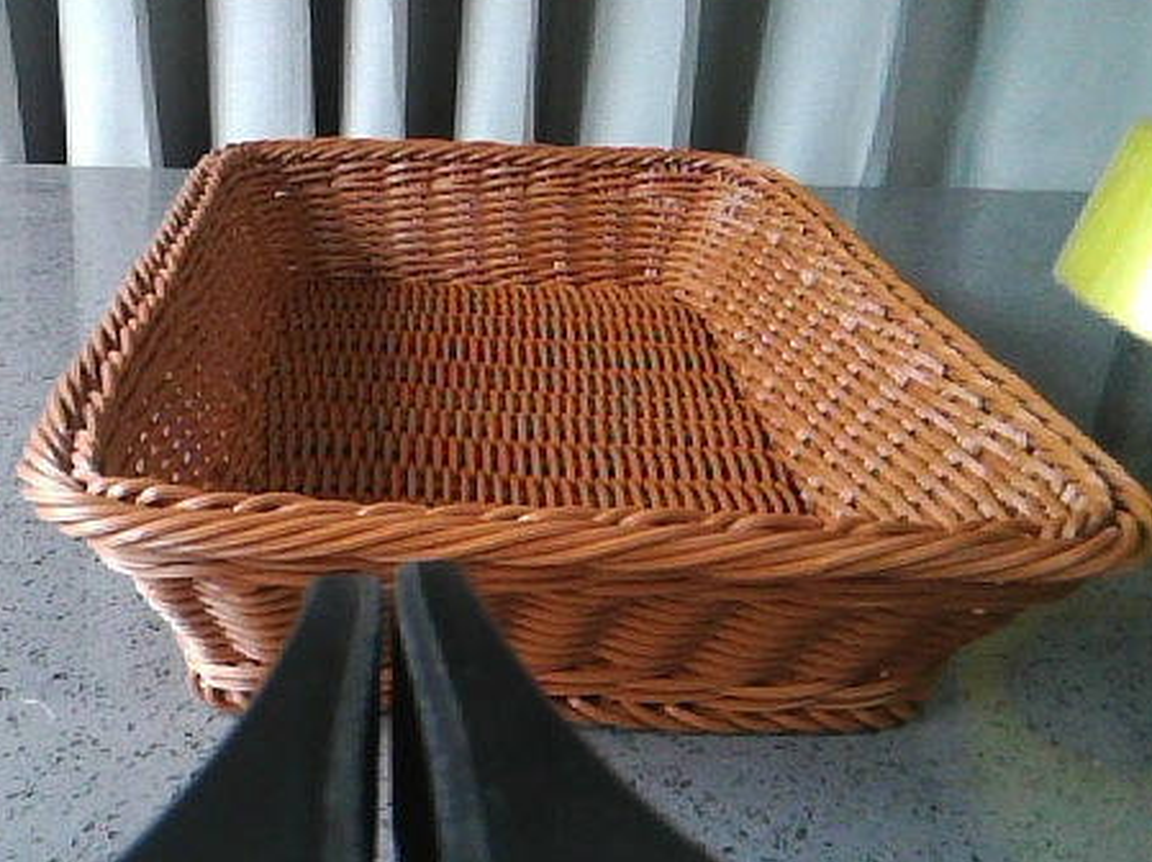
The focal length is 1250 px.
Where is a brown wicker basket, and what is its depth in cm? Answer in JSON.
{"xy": [588, 365], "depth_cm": 47.1}
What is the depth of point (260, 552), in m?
0.242
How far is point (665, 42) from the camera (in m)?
0.740
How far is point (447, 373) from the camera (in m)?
0.464
